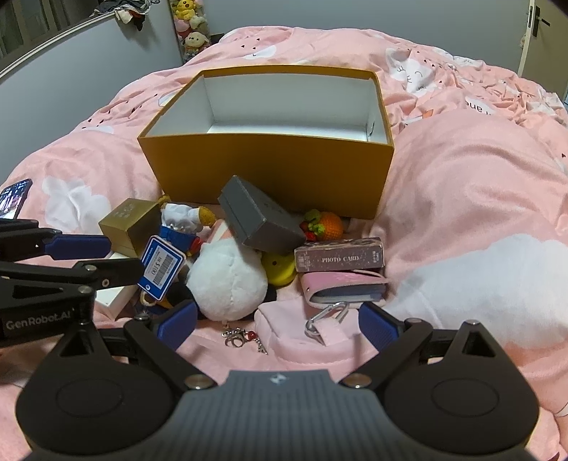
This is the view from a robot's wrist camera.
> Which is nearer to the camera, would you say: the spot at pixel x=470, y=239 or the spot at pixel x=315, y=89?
spot at pixel x=470, y=239
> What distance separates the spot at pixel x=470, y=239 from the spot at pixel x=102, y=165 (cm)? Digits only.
46.3
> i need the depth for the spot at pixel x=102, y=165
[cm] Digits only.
32.7
